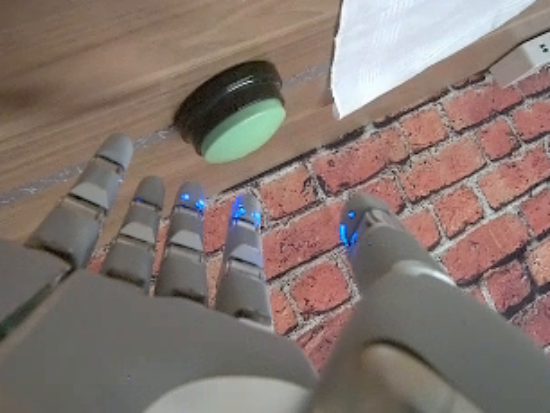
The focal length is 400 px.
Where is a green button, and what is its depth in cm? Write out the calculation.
Location: (236, 121)
Endpoints: (189, 143), (280, 82)
Span in pixels = √((280 - 189)² + (143 - 82)²) = 110 px
Real span ≈ 7.7 cm
Distance = focal length × real span / span in pixels = 400 × 7.7 / 110 = 28.0 cm
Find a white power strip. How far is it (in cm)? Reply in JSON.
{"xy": [541, 47], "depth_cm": 68.2}
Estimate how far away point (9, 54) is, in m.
0.166
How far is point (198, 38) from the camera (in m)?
0.221
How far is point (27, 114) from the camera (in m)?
0.206
